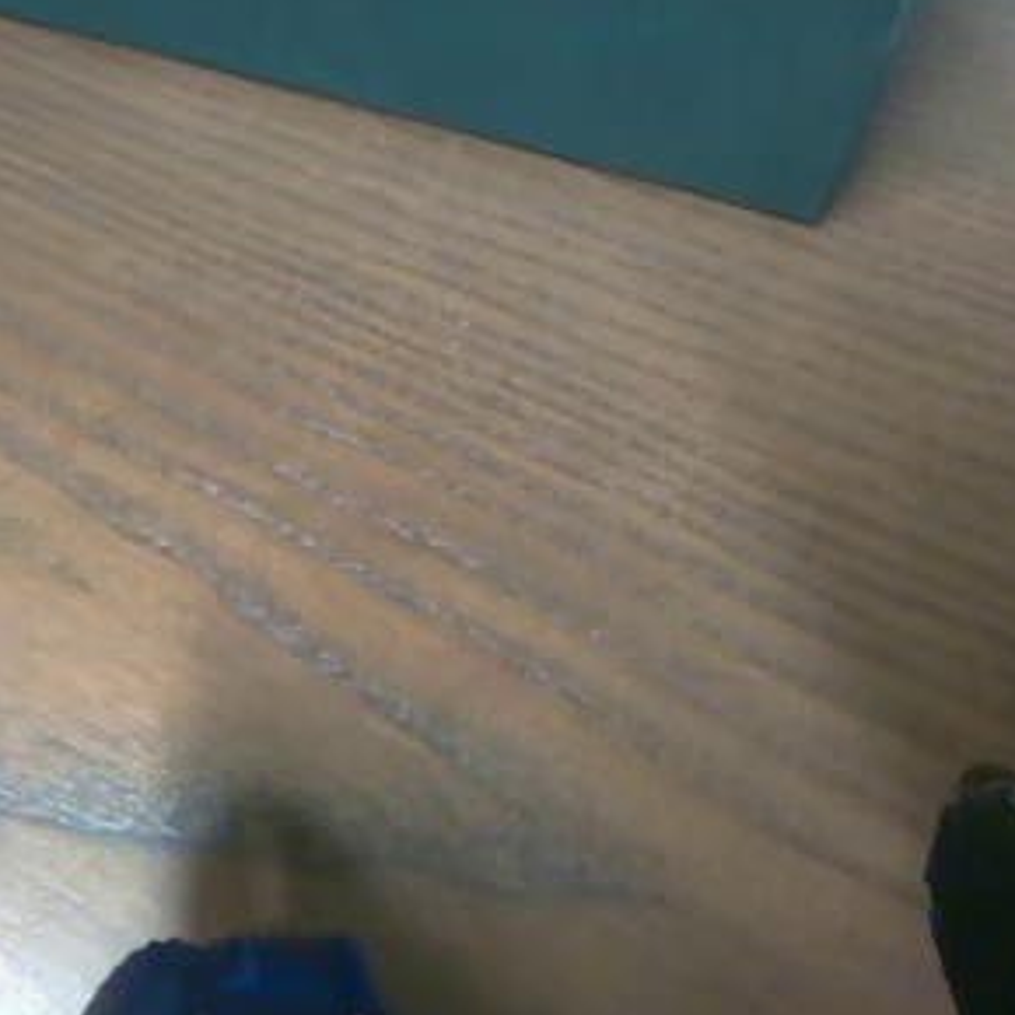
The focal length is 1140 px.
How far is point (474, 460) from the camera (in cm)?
16.9
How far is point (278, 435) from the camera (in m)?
0.173
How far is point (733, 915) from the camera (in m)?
0.138
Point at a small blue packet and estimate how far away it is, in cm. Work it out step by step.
Pixel: (250, 1006)
Endpoints: (89, 1008), (383, 1008)
Size in pixels = 383 − 89 = 294 px
Real size ≈ 3.1 cm
Distance = focal length × real size ÷ size in pixels = 1140 × 3.1 ÷ 294 = 12.0 cm
